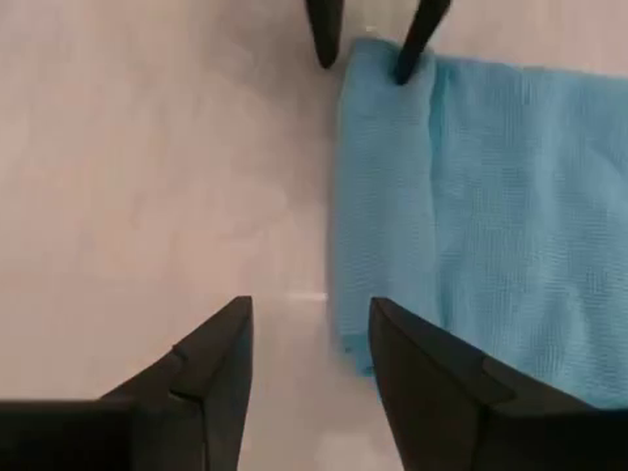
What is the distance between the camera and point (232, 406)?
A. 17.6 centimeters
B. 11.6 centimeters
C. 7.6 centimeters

C

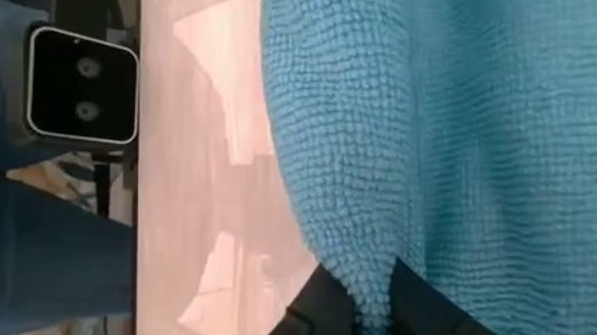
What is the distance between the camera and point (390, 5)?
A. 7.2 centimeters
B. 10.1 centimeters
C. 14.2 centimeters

B

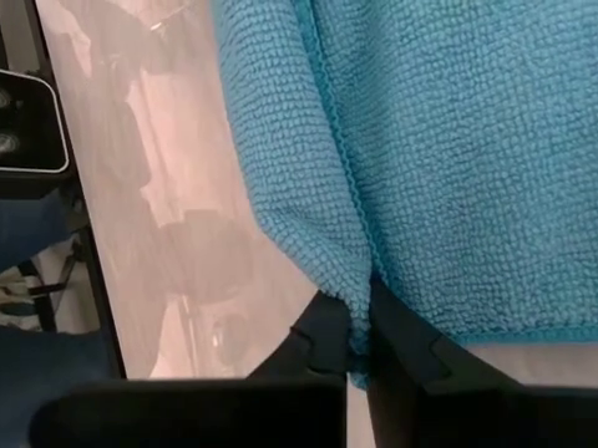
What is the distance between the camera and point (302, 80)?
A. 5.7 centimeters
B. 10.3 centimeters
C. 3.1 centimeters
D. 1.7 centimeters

B

